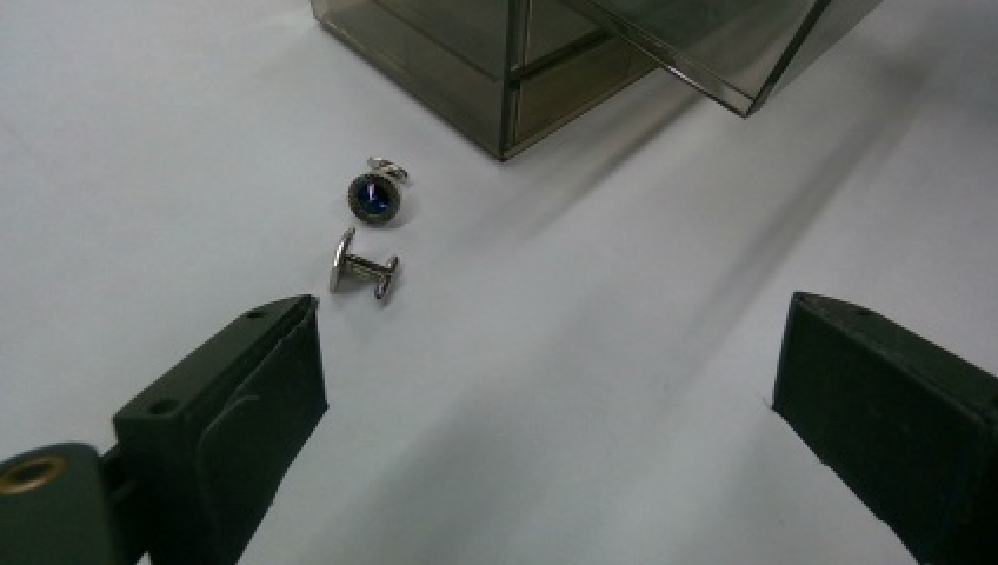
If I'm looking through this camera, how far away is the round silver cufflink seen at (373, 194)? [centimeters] The camera is 17.5cm from the round silver cufflink seen at (373, 194).
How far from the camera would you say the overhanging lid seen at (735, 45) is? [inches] Its depth is about 4.5in.
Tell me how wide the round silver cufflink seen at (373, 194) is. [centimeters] I'd estimate 1.7cm.
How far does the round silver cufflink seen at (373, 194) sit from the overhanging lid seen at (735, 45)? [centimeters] Straight line: 11.6cm.
